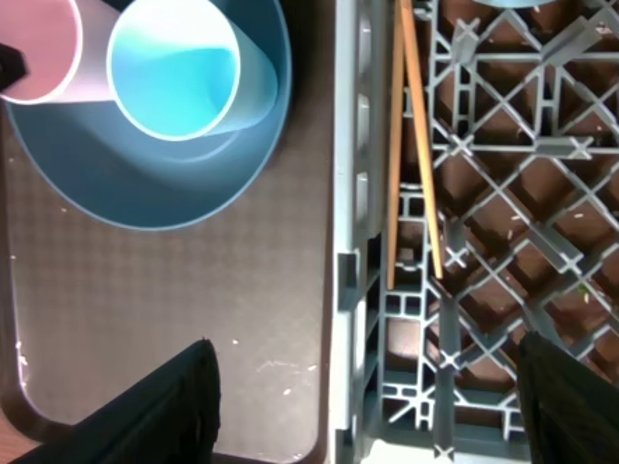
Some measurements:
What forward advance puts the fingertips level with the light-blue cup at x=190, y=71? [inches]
9.2 inches in the pointing direction.
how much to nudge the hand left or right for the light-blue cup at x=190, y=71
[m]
Roughly 0.112 meters to the left.
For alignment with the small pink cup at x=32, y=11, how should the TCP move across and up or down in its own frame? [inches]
The gripper should go 7.2 inches to the left and 2.7 inches up.
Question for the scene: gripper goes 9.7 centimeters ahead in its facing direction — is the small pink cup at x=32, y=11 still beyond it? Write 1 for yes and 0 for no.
1
